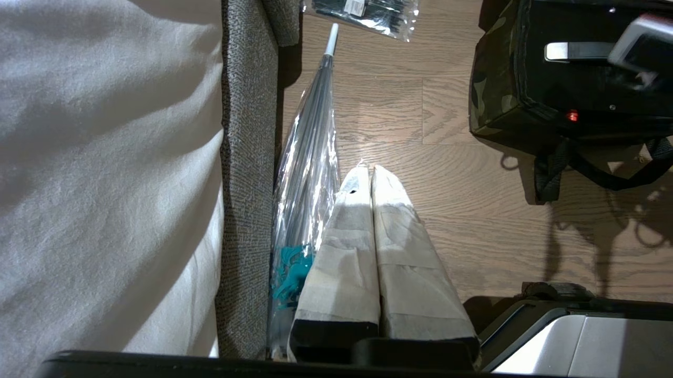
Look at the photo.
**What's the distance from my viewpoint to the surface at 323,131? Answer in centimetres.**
63 cm

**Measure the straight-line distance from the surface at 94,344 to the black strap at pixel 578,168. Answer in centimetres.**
73 cm

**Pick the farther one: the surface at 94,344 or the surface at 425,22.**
the surface at 425,22

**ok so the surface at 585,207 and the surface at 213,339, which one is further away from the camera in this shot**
the surface at 585,207

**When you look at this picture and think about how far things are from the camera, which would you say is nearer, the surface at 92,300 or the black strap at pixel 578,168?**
the surface at 92,300

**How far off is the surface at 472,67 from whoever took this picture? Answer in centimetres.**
66 cm

